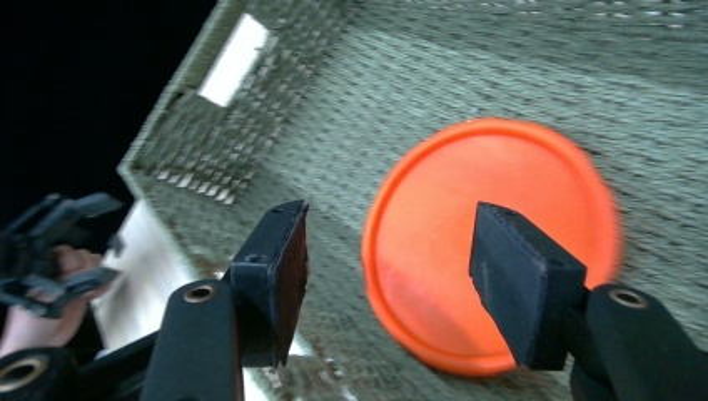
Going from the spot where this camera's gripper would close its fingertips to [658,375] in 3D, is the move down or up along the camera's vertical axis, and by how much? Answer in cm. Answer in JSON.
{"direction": "down", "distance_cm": 1.7}

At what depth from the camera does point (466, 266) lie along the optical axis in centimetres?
21.3

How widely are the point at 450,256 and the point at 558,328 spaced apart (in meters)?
0.150

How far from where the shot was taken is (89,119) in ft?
1.864

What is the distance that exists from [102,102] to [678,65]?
2.269ft

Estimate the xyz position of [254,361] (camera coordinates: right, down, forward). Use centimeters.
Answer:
(-2.0, 3.3, 7.5)

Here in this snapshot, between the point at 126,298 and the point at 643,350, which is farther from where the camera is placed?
the point at 126,298

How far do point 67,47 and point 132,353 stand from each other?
642mm

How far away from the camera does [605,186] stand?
19.6 centimetres

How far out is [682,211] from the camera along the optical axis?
176mm

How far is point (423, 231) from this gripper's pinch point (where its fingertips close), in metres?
0.127

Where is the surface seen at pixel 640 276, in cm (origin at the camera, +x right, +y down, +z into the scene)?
(14.1, 3.7, 17.7)

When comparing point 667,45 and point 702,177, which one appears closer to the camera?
point 702,177

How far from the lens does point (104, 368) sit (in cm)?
6.1

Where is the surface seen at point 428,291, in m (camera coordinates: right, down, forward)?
(0.045, 0.055, 0.220)

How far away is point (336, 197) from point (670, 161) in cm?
21.5

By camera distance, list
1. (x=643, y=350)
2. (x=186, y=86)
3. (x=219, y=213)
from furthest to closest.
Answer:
(x=219, y=213) > (x=186, y=86) > (x=643, y=350)

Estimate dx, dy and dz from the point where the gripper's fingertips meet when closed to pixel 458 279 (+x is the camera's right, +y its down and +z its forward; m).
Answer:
(0.053, 0.040, 0.101)

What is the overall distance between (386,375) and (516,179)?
13.9cm

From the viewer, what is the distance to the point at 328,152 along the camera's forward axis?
0.329m

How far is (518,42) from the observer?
252 mm

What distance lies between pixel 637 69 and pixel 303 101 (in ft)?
0.893

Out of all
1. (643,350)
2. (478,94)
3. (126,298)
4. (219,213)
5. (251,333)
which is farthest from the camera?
(126,298)

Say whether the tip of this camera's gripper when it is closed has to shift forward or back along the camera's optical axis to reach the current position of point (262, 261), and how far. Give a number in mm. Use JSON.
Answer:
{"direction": "back", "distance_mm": 41}

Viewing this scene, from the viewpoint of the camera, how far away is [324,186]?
0.318 meters

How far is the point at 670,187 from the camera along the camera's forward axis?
0.181 metres

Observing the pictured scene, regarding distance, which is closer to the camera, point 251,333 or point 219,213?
point 251,333
